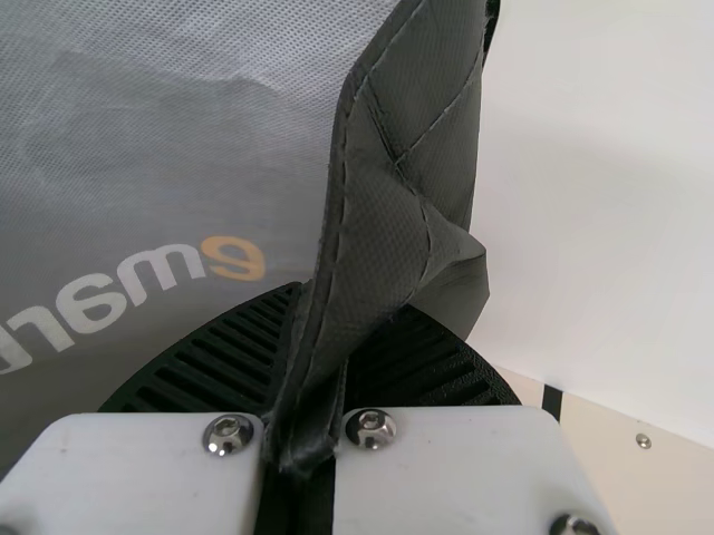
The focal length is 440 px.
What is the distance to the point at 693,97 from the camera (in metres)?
0.212

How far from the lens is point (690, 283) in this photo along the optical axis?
293mm

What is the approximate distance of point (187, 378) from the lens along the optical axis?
3.21 inches

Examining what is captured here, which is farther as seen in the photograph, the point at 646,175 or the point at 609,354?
the point at 609,354

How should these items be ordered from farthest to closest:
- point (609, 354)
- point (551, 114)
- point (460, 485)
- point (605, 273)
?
point (609, 354) → point (605, 273) → point (551, 114) → point (460, 485)

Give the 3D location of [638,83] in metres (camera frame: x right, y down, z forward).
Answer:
(0.140, -0.092, 0.216)

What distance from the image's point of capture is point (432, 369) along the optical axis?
3.40 inches

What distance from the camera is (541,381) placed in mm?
445

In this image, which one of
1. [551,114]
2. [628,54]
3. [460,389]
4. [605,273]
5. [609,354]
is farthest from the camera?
[609,354]

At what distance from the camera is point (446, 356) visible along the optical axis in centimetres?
9.0

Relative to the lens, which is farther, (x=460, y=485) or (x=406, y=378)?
(x=406, y=378)

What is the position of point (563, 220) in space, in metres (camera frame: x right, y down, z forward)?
(0.138, -0.031, 0.293)

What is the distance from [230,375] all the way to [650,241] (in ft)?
0.961

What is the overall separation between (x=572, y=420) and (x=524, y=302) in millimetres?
147

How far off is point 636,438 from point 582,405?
0.054 metres

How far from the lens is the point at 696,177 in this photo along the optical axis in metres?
0.239

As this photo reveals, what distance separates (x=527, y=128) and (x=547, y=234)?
8.6 cm

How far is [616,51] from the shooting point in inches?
8.24

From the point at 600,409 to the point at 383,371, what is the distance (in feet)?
1.429

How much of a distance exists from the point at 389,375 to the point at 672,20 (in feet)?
0.707

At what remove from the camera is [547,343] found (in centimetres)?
40.0

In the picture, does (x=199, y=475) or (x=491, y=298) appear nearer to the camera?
(x=199, y=475)

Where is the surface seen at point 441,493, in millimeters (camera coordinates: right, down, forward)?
(11, 31, 60)
